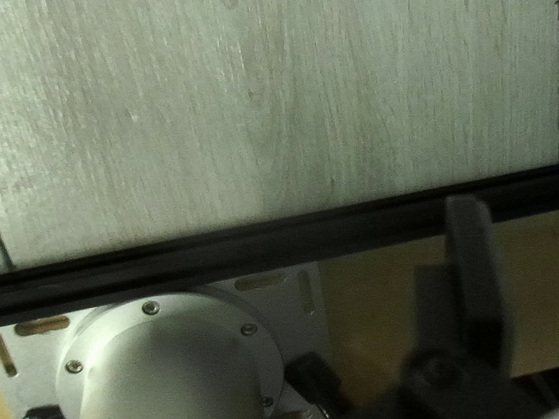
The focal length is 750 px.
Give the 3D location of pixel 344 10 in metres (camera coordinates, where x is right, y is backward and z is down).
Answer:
(0.032, -0.365, -0.096)

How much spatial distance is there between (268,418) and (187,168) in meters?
0.166

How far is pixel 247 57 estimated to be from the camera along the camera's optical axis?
372 mm

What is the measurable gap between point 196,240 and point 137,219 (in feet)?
0.105

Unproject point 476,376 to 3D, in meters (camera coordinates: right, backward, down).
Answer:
(0.028, -0.103, 0.024)

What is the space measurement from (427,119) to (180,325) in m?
0.171

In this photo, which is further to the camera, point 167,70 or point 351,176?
point 351,176

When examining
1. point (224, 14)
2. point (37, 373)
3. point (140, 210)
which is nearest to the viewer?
point (224, 14)

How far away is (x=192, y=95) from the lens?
1.241ft

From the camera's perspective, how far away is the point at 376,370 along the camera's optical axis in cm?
47.0

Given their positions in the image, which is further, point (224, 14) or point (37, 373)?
point (37, 373)

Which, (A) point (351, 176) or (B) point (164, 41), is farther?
(A) point (351, 176)

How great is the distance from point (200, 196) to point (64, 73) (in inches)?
3.44

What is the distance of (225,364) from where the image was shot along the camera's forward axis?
39.1 centimetres

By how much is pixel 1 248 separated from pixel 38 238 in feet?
0.061

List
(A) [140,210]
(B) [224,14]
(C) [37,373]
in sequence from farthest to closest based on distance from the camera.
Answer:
1. (C) [37,373]
2. (A) [140,210]
3. (B) [224,14]

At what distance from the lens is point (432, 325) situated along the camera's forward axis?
121 millimetres

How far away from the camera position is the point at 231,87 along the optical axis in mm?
378

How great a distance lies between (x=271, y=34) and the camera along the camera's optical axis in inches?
14.47

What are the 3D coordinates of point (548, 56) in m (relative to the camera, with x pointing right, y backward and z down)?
(0.141, -0.384, -0.081)

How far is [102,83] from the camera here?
37.2 centimetres

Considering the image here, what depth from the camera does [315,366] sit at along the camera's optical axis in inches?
17.88

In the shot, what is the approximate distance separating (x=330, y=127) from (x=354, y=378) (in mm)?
169
